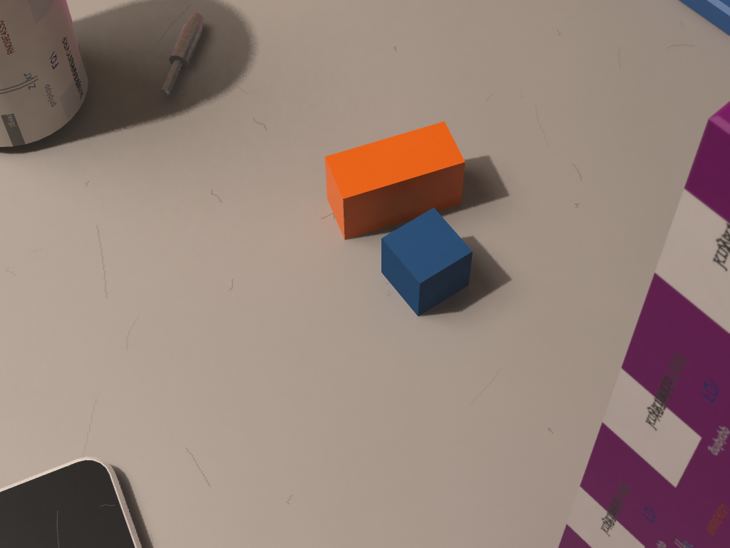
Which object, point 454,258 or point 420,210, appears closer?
point 454,258

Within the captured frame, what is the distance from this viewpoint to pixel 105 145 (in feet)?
1.737

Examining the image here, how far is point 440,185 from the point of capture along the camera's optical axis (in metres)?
0.496

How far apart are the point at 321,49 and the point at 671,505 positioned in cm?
33.6

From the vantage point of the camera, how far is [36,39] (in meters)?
0.484

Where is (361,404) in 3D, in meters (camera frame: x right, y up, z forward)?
(-0.001, -0.048, 0.466)

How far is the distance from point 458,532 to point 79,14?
289 mm

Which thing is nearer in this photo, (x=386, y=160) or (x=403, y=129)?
(x=386, y=160)

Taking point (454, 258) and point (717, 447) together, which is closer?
point (717, 447)

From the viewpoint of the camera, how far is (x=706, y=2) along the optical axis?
1.819 ft

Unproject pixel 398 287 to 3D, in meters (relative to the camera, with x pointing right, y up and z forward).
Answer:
(0.013, -0.005, 0.488)

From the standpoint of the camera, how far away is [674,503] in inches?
10.36

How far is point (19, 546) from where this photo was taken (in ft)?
1.411

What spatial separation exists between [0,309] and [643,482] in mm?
298

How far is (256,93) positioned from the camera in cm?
54.3

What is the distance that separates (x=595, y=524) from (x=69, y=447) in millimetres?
224

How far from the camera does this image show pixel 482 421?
0.462 metres
